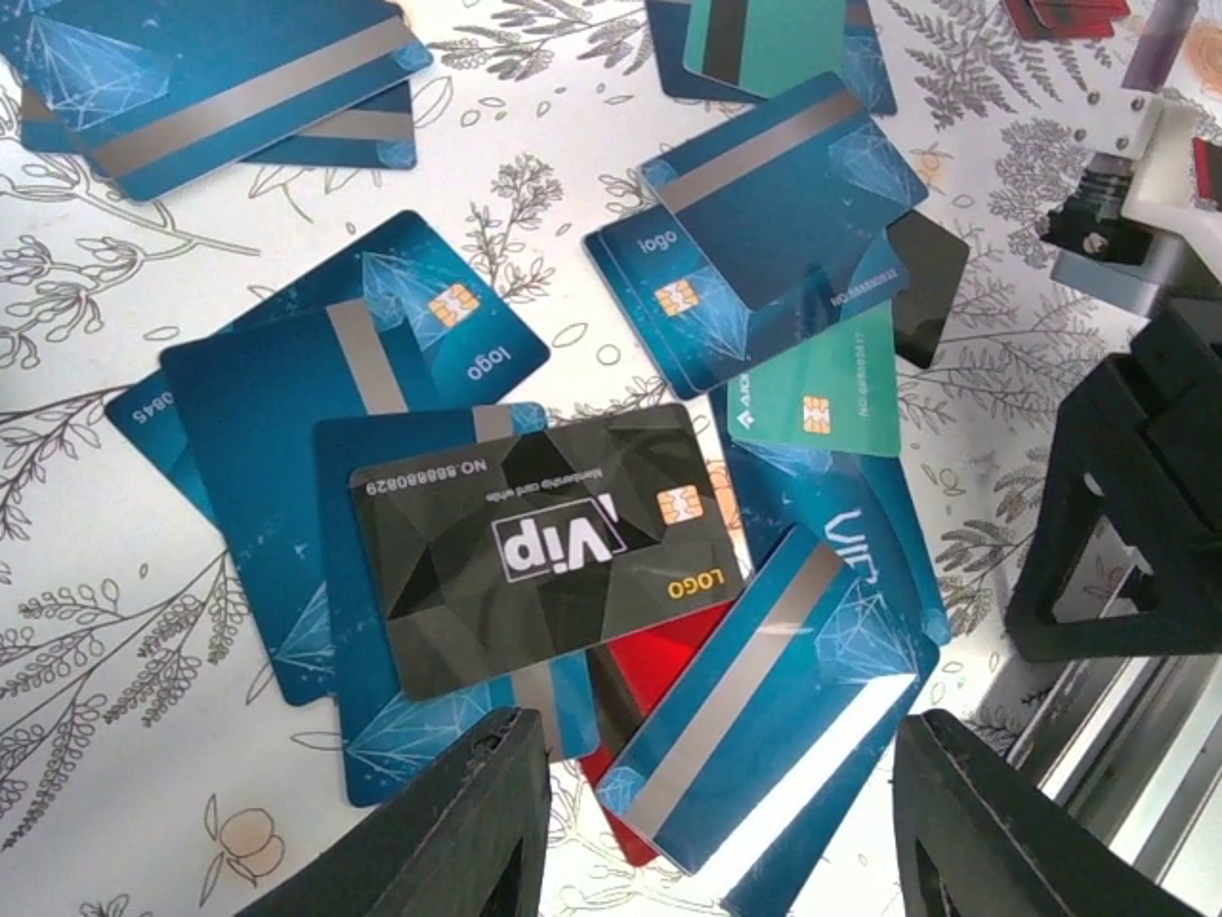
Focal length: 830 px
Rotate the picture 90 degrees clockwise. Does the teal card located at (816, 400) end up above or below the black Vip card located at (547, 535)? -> Below.
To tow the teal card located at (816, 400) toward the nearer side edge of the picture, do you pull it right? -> Yes.
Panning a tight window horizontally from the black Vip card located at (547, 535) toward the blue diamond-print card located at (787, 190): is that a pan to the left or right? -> Right.
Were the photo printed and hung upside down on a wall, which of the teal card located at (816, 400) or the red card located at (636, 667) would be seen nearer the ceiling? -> The red card.
